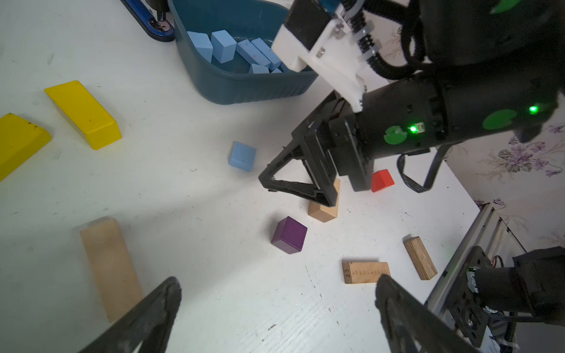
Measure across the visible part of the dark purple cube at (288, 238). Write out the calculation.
Actual size: about 3.6 cm
Edges: (282, 249), (298, 222)
Apparent size = sqrt((298 - 282)^2 + (249 - 222)^2) = 31 px
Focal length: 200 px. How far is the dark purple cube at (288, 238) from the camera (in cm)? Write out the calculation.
Distance = focal length * actual size / apparent size = 200 * 3.6 / 31 = 23.2 cm
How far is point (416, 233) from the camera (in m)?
0.37
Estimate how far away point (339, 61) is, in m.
0.13
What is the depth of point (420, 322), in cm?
6.9
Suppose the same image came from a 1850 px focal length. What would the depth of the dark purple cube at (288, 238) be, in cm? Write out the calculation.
Distance = focal length * actual size / apparent size = 1850 * 3.6 / 31 = 214.8 cm
